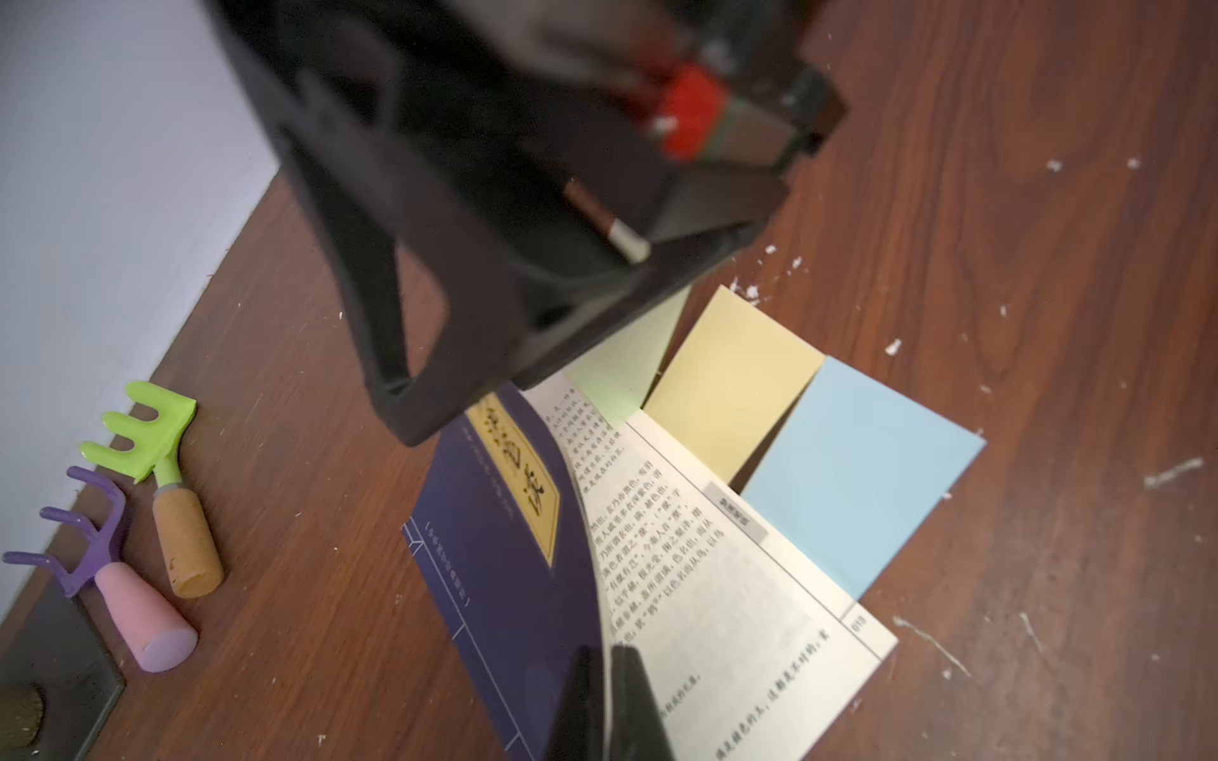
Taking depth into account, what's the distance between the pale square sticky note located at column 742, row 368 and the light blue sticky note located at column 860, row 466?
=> 0.062 metres
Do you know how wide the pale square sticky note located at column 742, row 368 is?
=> 0.055 metres
